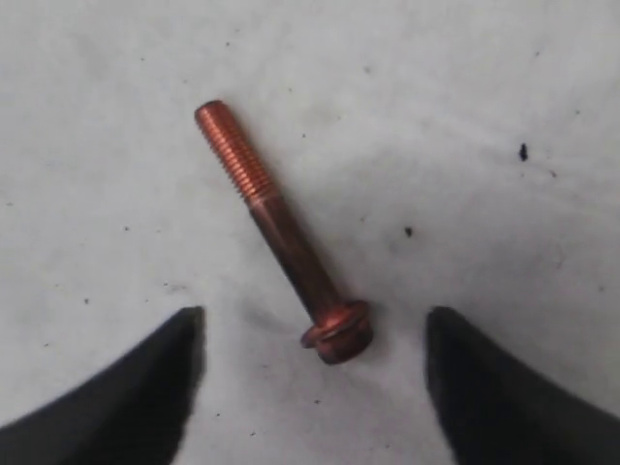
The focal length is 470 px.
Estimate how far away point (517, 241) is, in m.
0.122
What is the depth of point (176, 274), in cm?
14.5
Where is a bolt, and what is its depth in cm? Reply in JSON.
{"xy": [282, 233], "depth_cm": 12.6}
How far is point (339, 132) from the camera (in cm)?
12.5
